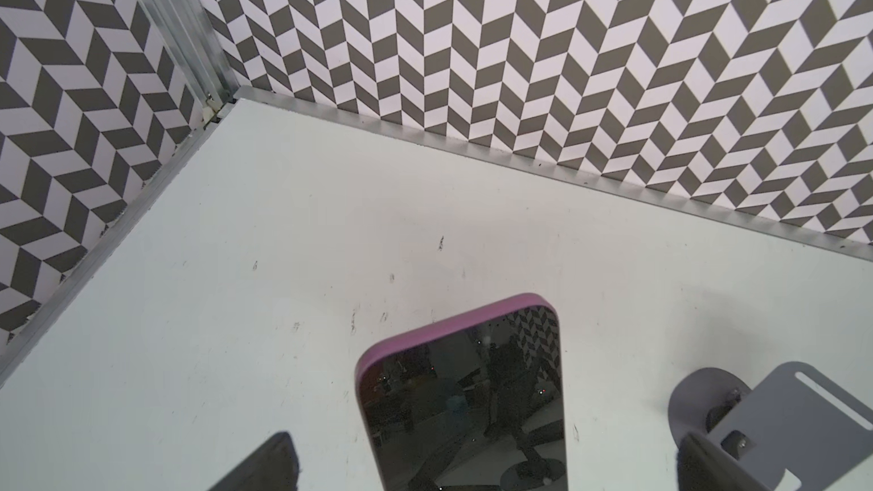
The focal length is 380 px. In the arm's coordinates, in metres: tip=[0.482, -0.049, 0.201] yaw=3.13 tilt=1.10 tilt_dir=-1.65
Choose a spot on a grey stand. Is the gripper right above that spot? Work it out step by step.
Grey stand: at (795, 428)
Spot straight below the gripper: (428, 490)
Offset right in the image ≈ 0.207 m
Offset up in the image ≈ 0.025 m
Image right, in the arm's axes = (cos(yaw), sin(yaw)) = (cos(3.13), sin(3.13)) = (-1.000, 0.012)
Image up, in the arm's axes = (-sin(yaw), cos(yaw)) = (-0.012, -1.000)
Move = offset right · image right + offset up · image up = 0.207 · (-1.000, 0.012) + 0.025 · (-0.012, -1.000) = (-0.207, -0.023) m
Goal = tip + move = (0.482, -0.049) + (-0.207, -0.023) = (0.275, -0.072) m
Length of the move = √((-0.207)² + (-0.023)²) = 0.208 m
Lined up (within 0.02 m)? 0.208 ≥ 0.02, so no
